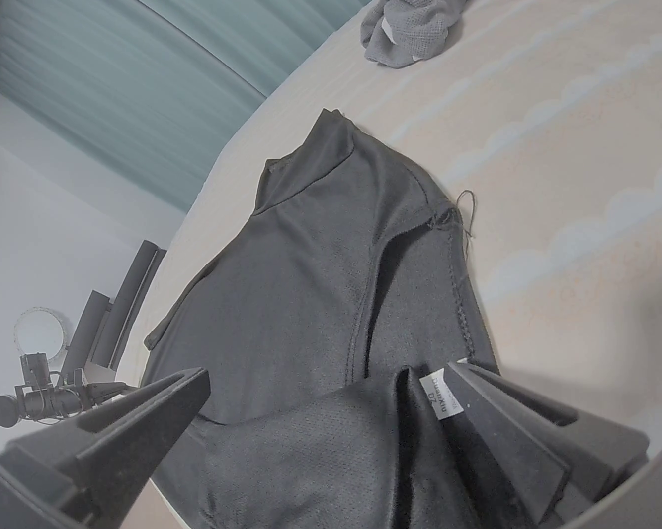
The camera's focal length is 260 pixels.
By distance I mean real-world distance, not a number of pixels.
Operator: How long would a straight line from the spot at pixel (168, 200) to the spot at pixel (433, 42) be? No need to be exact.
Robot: My estimate is 9 ft.
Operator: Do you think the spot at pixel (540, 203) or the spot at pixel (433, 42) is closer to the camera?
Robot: I'd say the spot at pixel (540, 203).
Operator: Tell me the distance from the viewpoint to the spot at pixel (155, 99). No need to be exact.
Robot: About 4 ft.
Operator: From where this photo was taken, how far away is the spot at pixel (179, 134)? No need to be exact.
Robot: Around 5 ft.
